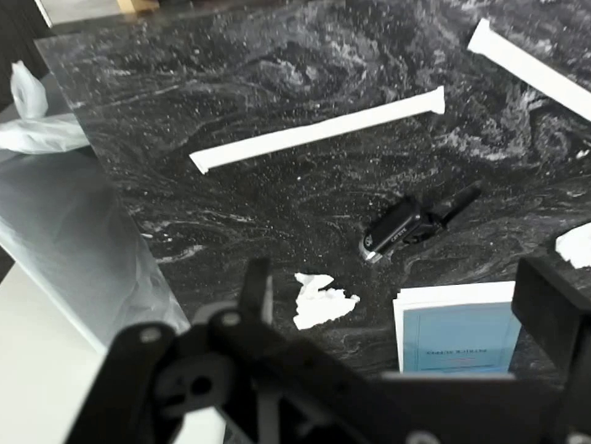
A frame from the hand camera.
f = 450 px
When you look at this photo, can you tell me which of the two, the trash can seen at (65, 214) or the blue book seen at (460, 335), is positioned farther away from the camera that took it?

The trash can, I'd say.

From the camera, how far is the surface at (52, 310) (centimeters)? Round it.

The camera is 99 centimeters from the surface at (52, 310).

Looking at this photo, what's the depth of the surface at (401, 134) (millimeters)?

I'd say 420 millimeters.

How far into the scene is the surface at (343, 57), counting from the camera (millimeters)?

That's 373 millimeters.

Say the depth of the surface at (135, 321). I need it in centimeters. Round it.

The camera is 89 centimeters from the surface at (135, 321).

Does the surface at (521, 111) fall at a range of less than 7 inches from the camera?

Nope

